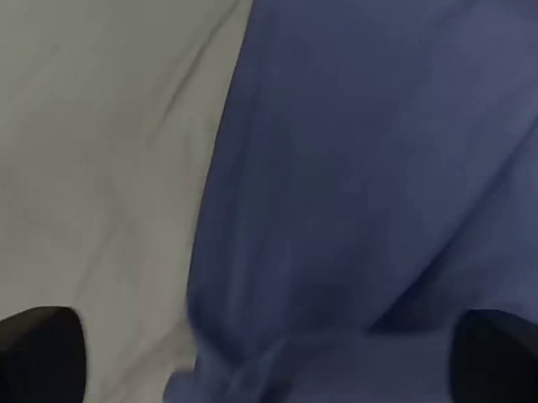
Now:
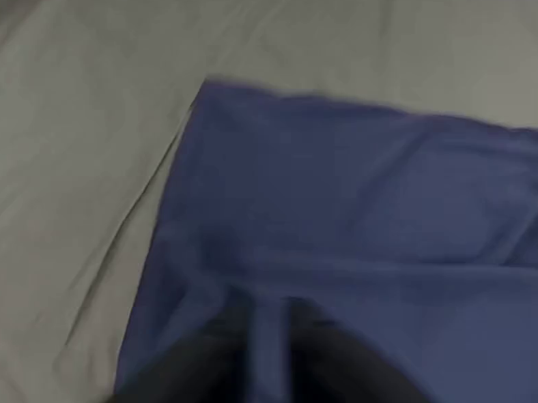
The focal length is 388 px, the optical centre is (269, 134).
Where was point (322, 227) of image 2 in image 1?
[399, 44]
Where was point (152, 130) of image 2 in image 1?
out of view
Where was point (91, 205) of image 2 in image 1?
[179, 15]
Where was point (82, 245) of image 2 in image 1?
[173, 45]
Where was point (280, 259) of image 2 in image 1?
[365, 62]
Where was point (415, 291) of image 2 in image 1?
[486, 106]
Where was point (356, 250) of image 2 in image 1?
[431, 65]
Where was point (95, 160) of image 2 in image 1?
out of view
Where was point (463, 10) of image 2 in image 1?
out of view
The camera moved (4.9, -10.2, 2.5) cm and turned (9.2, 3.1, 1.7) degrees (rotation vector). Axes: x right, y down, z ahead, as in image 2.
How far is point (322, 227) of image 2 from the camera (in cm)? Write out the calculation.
Match in image 1: (399, 44)
Lens distortion: too large to triangulate
Depth ≈ 30.1 cm
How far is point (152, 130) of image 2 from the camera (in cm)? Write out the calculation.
Match in image 1: out of view, so can't triangulate
Depth ≈ 34.9 cm
